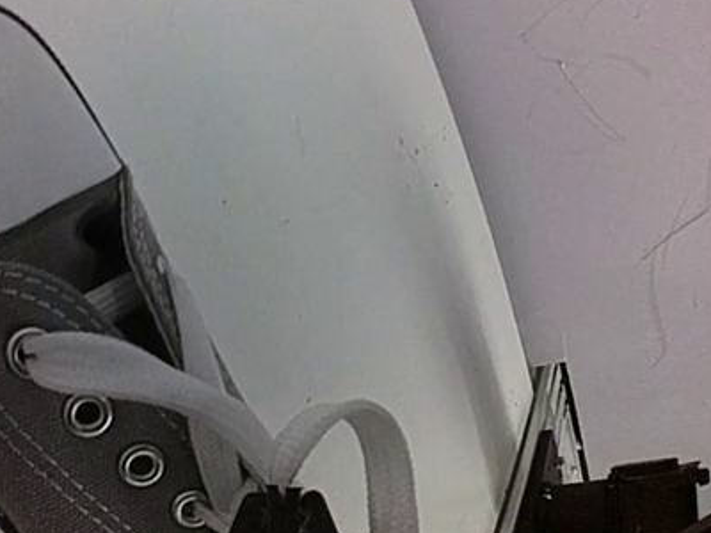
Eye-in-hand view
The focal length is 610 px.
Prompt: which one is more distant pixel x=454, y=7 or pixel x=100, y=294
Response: Comparing pixel x=100, y=294 and pixel x=454, y=7, the more distant object is pixel x=454, y=7.

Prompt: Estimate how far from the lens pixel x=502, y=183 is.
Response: The estimated depth of pixel x=502, y=183 from the camera is 58.5 centimetres.

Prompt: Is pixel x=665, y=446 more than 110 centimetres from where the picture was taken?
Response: No

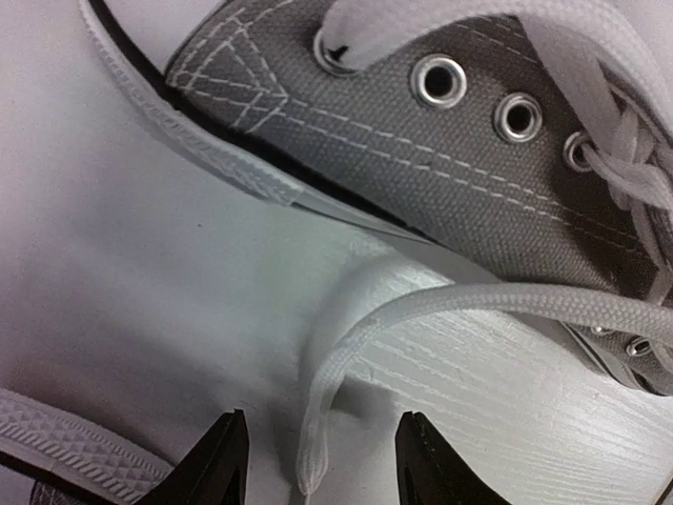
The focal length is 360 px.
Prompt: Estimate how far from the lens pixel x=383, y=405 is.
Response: The estimated depth of pixel x=383, y=405 from the camera is 10.0 centimetres.

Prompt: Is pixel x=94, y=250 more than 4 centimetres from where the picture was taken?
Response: Yes

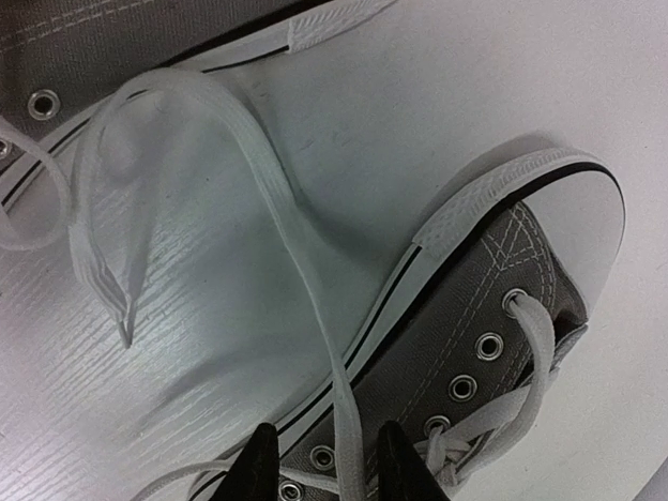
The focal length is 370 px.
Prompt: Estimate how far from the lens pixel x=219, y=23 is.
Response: The estimated depth of pixel x=219, y=23 from the camera is 8.0 centimetres.

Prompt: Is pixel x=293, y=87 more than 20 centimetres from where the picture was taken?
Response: No

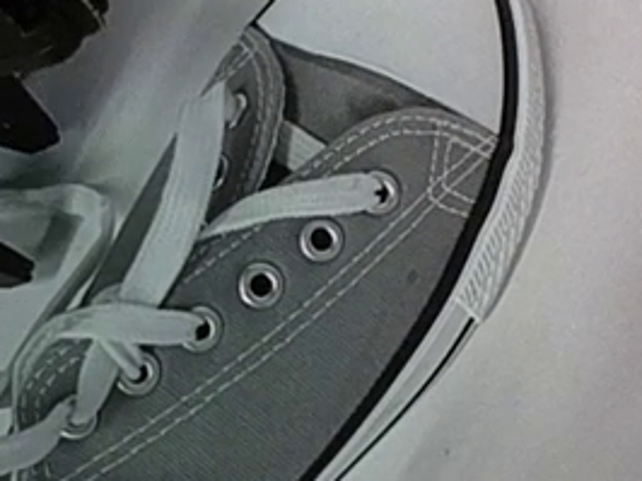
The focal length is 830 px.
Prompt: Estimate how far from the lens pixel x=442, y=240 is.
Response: The estimated depth of pixel x=442, y=240 from the camera is 19.1 centimetres.

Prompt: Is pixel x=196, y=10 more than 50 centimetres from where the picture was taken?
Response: No

